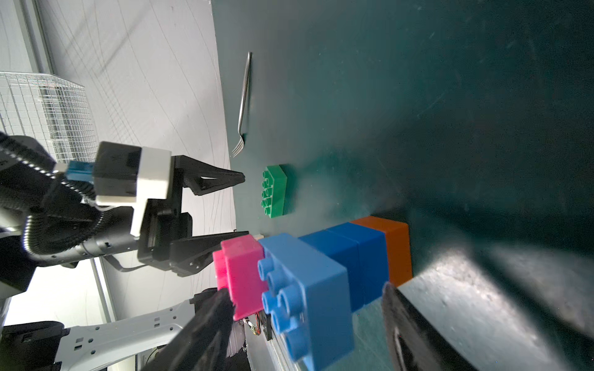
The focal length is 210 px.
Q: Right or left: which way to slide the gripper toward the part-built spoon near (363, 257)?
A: right
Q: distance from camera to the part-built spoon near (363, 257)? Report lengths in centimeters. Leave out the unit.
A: 10.7
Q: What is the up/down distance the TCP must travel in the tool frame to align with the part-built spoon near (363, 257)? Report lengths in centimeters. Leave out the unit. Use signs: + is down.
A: -0.8
